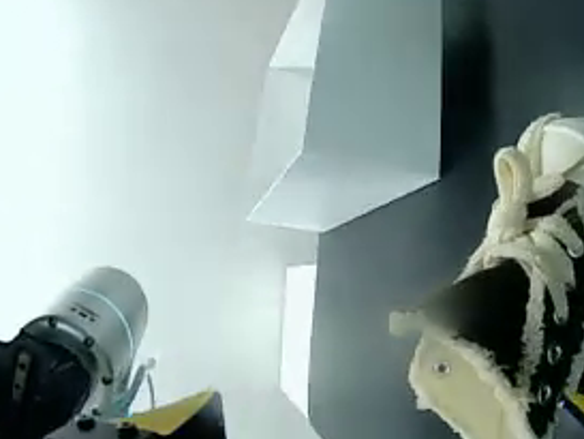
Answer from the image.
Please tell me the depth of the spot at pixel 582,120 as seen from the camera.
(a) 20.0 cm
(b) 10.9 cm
a

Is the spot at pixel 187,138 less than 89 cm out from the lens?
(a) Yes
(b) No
b

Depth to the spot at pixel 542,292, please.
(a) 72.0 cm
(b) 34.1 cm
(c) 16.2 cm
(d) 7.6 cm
c

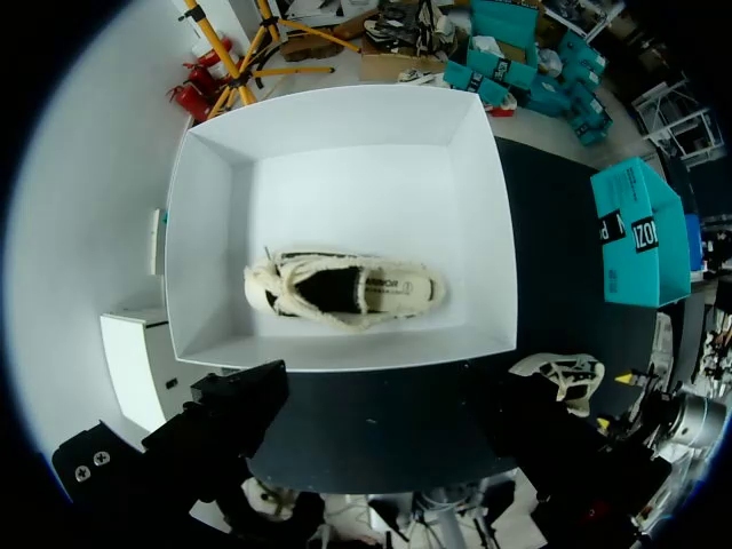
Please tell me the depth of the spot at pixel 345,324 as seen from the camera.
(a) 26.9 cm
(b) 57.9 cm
a

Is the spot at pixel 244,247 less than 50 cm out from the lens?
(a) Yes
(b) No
a

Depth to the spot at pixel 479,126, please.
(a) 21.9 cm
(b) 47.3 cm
a

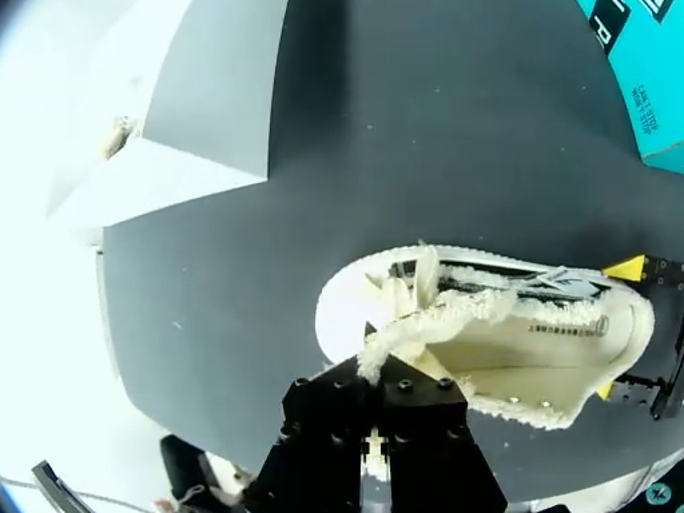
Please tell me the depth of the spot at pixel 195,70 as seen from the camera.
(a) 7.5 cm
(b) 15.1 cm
b

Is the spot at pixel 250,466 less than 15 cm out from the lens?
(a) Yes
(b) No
b

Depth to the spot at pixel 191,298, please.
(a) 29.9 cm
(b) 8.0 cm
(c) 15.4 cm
a

